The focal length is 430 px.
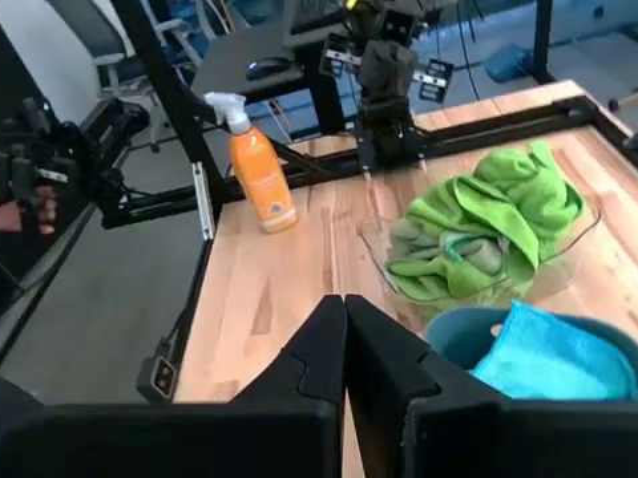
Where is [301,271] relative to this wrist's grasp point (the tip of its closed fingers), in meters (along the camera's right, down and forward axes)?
(-0.038, 0.035, 0.597)

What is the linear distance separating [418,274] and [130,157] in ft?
10.79

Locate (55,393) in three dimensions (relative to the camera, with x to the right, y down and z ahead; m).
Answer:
(-1.098, 0.643, 1.750)

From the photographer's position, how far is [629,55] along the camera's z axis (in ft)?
8.54

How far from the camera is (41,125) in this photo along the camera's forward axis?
75.4cm

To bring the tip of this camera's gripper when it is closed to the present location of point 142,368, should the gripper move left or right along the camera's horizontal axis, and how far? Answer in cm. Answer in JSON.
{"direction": "left", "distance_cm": 24.0}

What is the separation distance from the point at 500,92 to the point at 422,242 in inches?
96.84

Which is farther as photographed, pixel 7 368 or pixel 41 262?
pixel 41 262

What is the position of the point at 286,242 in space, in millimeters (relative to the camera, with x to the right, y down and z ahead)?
(-59, 6, 771)

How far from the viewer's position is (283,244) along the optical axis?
76.6 cm

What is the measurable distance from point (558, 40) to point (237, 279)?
3.19 meters

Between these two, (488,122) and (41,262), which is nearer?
(488,122)

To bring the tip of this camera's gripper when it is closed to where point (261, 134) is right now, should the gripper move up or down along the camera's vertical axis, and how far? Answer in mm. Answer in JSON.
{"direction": "up", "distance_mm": 191}

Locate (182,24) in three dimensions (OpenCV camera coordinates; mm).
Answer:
(-938, -1474, 2920)

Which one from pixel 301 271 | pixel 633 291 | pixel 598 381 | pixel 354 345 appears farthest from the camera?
pixel 301 271

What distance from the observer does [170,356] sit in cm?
62.1

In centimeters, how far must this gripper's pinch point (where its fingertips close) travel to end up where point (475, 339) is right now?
38.0

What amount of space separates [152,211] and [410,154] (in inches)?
21.98

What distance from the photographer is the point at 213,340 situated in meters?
0.64

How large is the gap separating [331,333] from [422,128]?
0.92 meters

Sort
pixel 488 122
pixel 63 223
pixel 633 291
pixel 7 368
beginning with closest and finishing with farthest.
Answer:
pixel 633 291
pixel 488 122
pixel 7 368
pixel 63 223

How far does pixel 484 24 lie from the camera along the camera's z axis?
346.7cm

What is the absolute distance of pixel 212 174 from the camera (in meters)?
0.87

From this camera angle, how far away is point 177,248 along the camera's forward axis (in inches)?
90.15

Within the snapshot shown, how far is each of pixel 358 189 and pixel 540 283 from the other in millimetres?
372

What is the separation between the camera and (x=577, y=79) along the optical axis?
2569 mm

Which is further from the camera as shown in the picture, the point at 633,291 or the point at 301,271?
the point at 301,271
